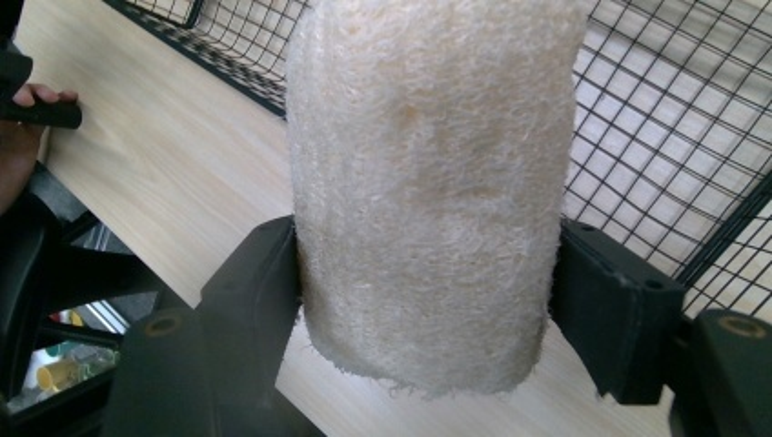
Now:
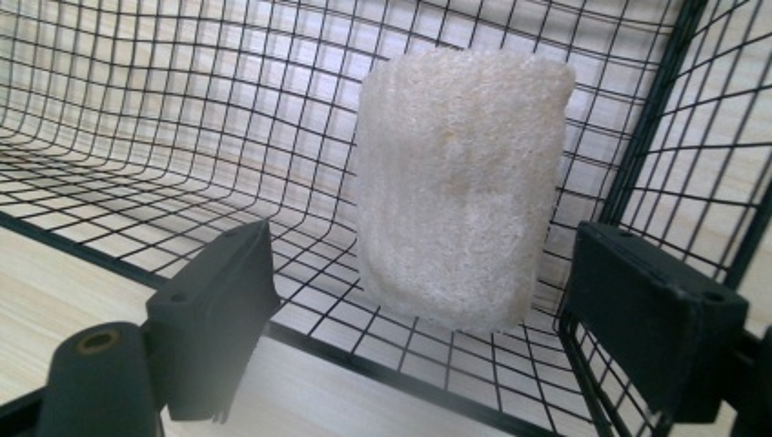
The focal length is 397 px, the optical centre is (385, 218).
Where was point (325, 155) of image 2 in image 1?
hidden
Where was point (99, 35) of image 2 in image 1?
out of view
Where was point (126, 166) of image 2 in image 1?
hidden
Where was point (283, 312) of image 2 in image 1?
hidden
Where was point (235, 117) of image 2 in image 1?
hidden
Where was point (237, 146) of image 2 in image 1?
hidden
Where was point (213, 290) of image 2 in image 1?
on the gripper
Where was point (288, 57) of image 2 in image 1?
hidden
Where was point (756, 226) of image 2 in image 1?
on the gripper
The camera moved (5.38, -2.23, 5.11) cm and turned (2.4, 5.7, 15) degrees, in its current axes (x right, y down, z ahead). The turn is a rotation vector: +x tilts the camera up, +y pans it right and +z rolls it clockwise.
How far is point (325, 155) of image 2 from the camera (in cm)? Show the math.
Same point in image 1: hidden, so can't triangulate
Depth ≈ 18.1 cm
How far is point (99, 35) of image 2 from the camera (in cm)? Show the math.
Same point in image 1: out of view, so can't triangulate
Depth ≈ 20.6 cm
